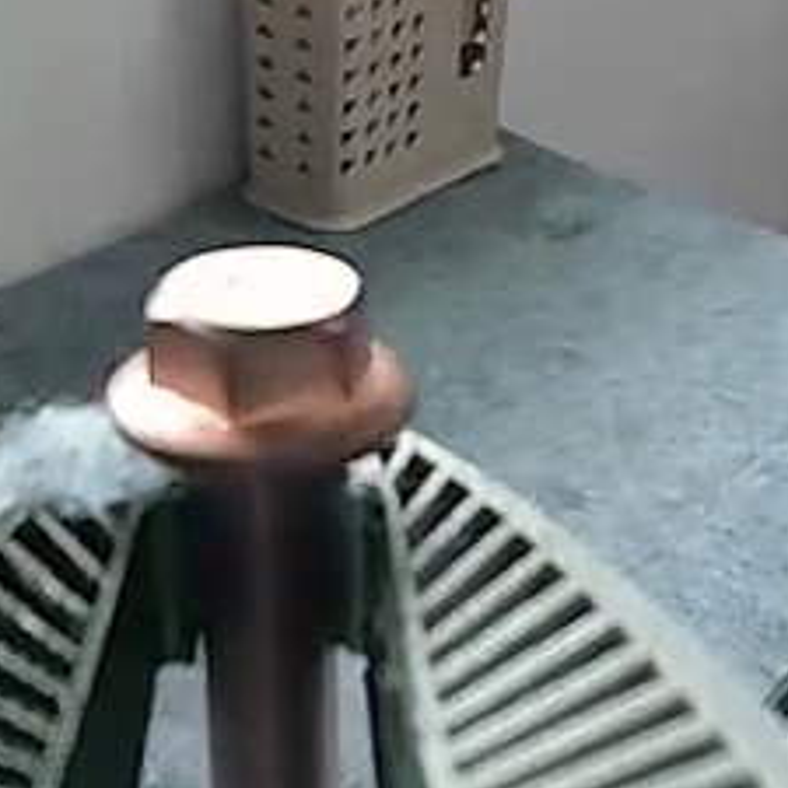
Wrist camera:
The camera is 0.344 m above the table.
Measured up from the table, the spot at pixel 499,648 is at 0.277 m.
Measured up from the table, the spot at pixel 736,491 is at 0.000 m.
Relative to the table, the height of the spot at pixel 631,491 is 0.000 m.
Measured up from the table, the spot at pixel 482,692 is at 0.277 m.
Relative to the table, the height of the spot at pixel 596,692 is 0.278 m.
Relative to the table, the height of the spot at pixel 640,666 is 0.279 m.
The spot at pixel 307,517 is 0.273 m above the table.
